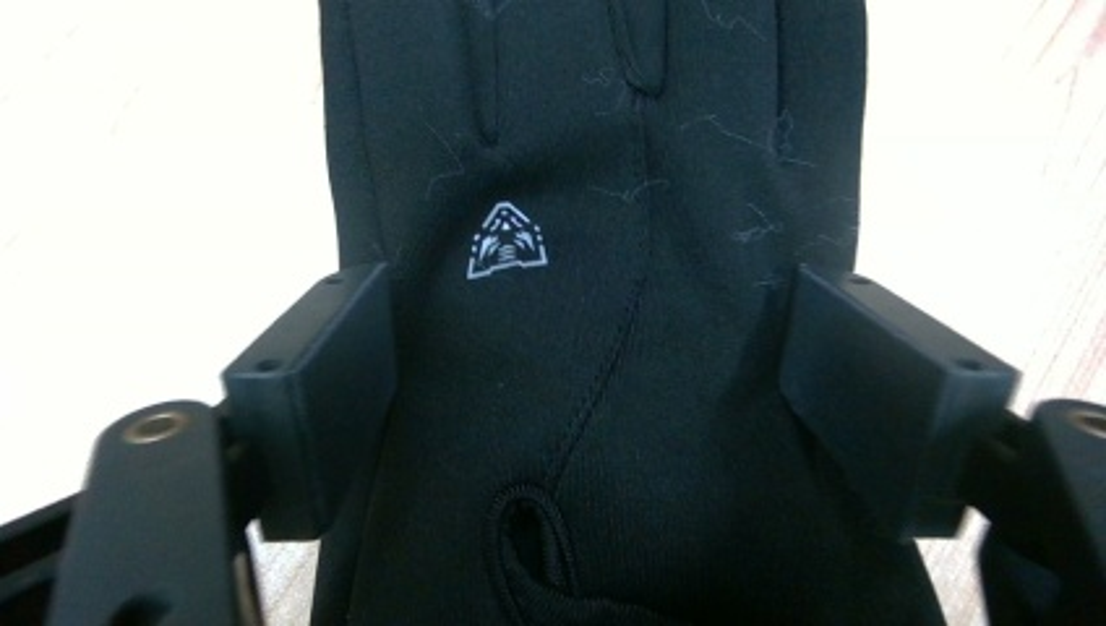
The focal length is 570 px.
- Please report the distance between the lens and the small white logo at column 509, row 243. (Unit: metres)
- Around 0.102 m.
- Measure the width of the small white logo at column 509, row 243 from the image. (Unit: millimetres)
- About 12 mm.
